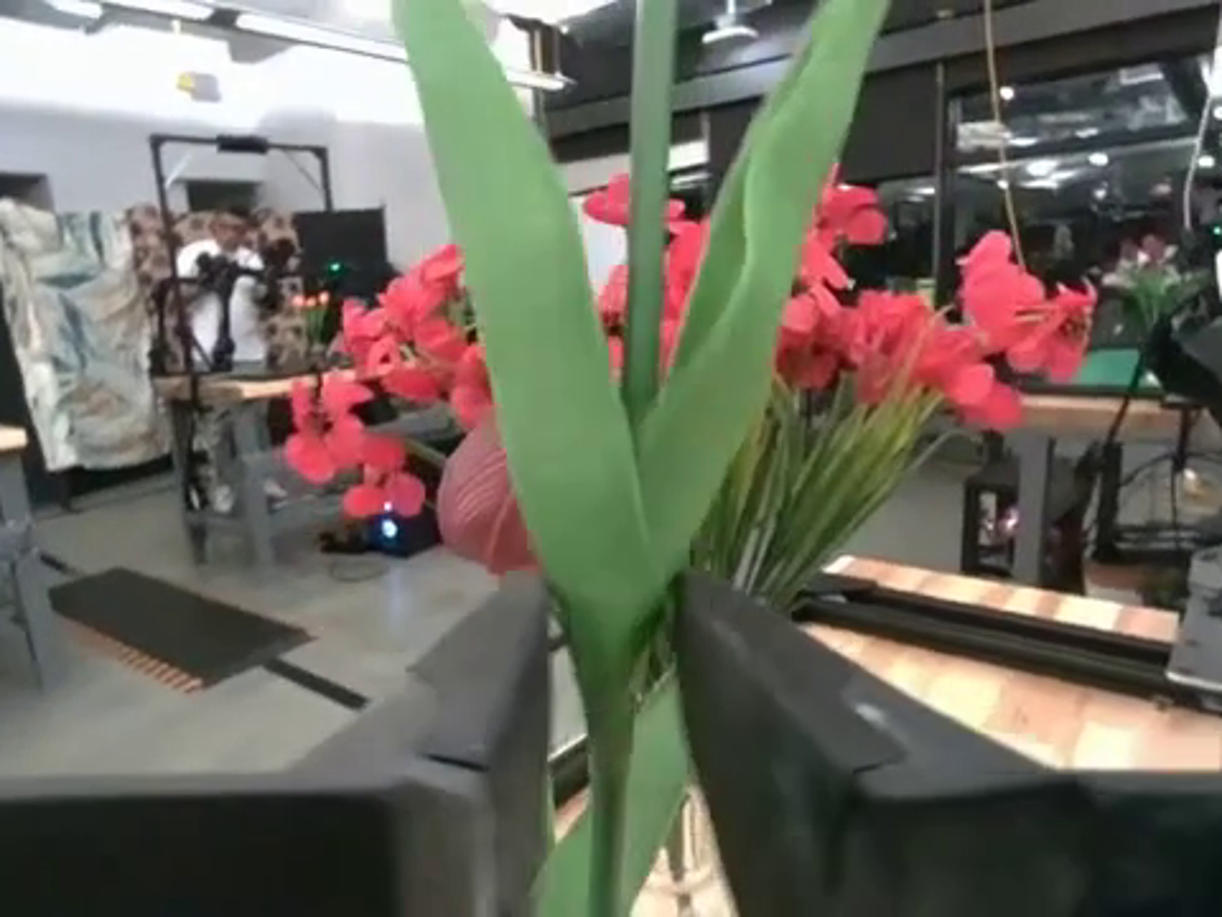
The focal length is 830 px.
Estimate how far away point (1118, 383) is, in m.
1.902
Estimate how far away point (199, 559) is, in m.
3.919
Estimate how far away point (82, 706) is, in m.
2.595
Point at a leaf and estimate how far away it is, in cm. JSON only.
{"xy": [716, 385], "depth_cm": 10.1}
